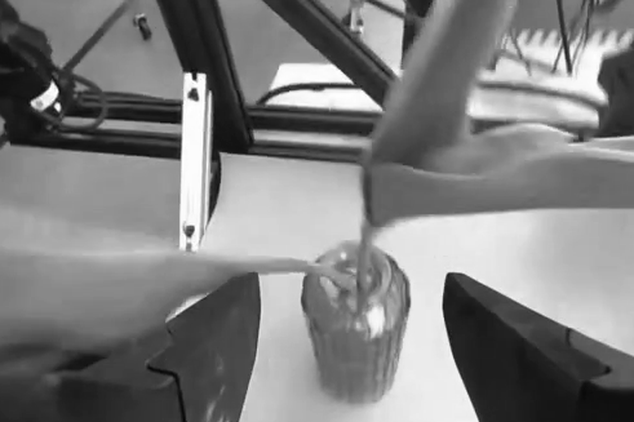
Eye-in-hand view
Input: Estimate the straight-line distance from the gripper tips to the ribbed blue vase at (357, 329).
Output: 8.8 cm.
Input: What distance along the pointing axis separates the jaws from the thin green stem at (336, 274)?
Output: 6.7 cm.
